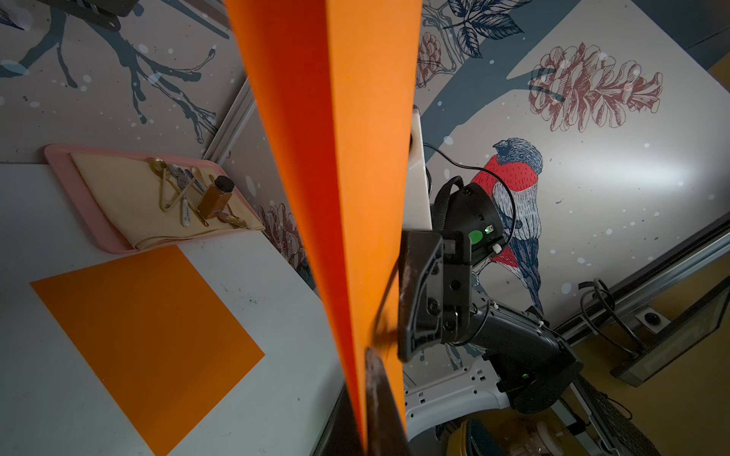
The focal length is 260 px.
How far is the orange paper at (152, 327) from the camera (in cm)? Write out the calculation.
True size ≈ 29.2 cm
Edges: (104, 263), (212, 408)
Size in the image = √((212 - 104)² + (408 - 263)²) = 181 px
Depth = focal length · true size / size in the image = 260 · 29.2 / 181 = 41.9 cm
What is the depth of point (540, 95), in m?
0.564
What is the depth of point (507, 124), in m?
0.593
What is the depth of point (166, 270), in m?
0.502
